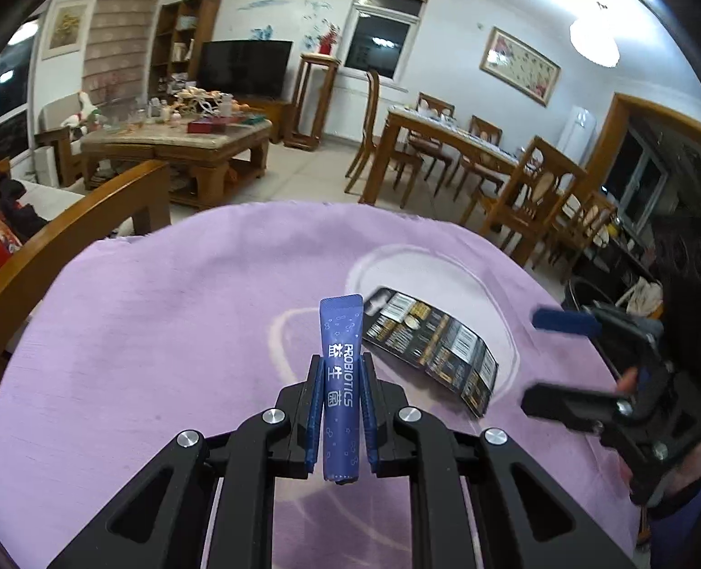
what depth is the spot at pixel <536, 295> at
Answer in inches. 11.5 in.
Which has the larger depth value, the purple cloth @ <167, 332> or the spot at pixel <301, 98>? The spot at pixel <301, 98>.
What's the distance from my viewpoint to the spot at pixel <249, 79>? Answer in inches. 94.8 in.
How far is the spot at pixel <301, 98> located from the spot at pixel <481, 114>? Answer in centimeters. 210.0 cm.
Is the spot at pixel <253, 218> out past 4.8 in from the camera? Yes.
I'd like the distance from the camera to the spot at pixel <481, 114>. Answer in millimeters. 2654 mm.
